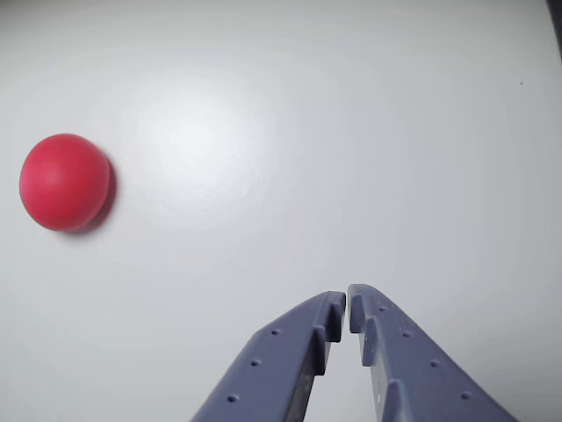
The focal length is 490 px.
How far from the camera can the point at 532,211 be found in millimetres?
303

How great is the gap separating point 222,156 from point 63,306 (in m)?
0.155

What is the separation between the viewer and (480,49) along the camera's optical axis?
12.28 inches

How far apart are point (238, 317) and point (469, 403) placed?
0.232m

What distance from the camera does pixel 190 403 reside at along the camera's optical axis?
28.3 cm

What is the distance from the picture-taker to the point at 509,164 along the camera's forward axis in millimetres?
305

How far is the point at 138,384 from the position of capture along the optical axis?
0.283 meters

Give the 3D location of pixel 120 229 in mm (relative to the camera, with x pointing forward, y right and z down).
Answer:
(292, -127, 14)

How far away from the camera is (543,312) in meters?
0.297

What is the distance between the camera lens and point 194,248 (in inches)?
11.51

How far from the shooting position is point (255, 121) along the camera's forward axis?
0.986ft

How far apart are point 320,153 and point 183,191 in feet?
0.295

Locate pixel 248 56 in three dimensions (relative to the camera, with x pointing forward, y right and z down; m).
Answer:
(0.304, -0.045, -0.100)

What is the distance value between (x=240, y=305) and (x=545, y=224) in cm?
21.3

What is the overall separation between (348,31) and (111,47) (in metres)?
0.170

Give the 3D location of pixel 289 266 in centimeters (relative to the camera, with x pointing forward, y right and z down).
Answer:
(29.4, -1.6, 3.6)

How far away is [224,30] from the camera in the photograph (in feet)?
1.002

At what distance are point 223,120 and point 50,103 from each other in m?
0.139
